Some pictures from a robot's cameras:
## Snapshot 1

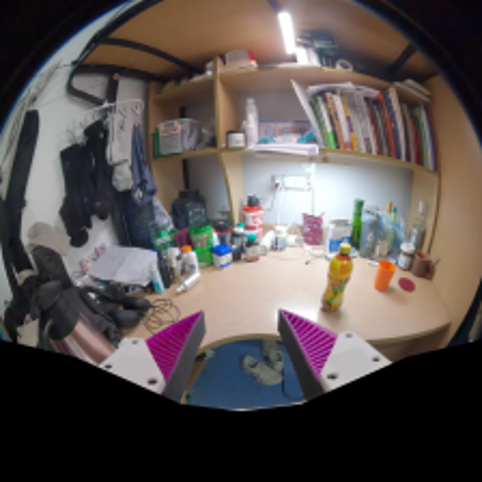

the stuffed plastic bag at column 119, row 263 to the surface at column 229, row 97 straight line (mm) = 853
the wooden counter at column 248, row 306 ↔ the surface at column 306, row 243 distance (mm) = 524
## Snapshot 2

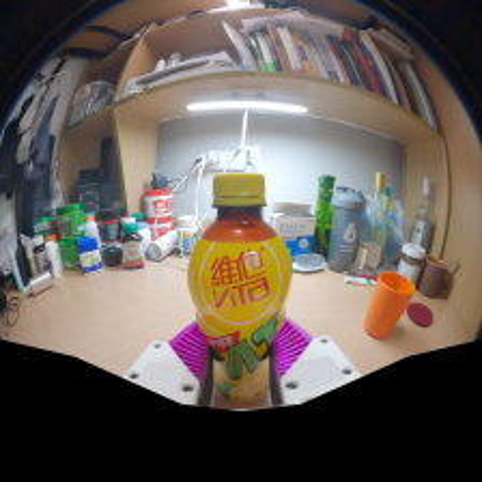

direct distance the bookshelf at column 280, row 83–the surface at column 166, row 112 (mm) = 397
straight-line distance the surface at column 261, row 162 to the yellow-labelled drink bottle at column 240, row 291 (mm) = 684
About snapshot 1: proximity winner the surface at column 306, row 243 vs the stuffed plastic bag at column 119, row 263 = stuffed plastic bag at column 119, row 263
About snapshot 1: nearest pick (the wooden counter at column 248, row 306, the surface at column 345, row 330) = surface at column 345, row 330
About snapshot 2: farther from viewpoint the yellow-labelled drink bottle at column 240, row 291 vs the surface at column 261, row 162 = surface at column 261, row 162
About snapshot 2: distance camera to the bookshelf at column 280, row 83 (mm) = 290
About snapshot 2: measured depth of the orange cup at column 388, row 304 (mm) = 195
